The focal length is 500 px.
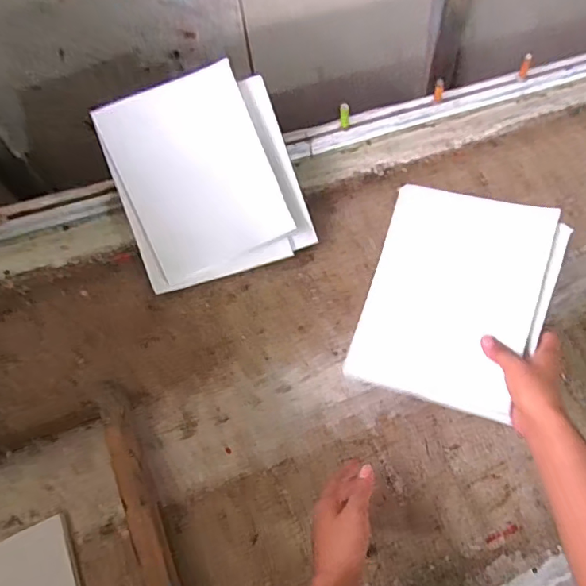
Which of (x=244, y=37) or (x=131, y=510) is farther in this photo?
(x=244, y=37)

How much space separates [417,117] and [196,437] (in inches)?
26.16

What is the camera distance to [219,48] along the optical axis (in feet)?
3.75

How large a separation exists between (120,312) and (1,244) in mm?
209

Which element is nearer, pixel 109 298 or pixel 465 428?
pixel 465 428

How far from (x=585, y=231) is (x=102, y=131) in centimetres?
76.5

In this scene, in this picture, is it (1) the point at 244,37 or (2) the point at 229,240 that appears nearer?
(2) the point at 229,240

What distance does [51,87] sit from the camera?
3.648ft

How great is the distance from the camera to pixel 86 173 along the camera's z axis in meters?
1.23

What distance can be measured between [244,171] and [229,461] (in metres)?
0.43

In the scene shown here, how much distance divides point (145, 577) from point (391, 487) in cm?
30.9

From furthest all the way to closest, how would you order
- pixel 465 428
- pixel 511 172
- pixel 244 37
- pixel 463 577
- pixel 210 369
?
1. pixel 244 37
2. pixel 511 172
3. pixel 210 369
4. pixel 465 428
5. pixel 463 577

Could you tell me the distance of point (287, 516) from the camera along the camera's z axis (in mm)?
627

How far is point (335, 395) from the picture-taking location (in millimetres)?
701

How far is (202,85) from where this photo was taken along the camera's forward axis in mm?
801

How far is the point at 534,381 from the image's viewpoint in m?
0.50

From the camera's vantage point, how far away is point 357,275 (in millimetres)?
788

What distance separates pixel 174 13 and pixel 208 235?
497 mm

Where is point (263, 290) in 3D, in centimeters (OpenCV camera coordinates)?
(-3.9, 0.2, 79.6)

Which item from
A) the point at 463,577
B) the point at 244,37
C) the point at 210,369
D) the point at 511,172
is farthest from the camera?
the point at 244,37

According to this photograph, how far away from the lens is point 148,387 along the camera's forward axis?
0.72m

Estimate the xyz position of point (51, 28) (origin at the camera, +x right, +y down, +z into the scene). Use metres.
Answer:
(-0.411, -0.456, 1.043)

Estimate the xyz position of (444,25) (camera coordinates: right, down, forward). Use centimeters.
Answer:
(36.2, -61.2, 119.4)
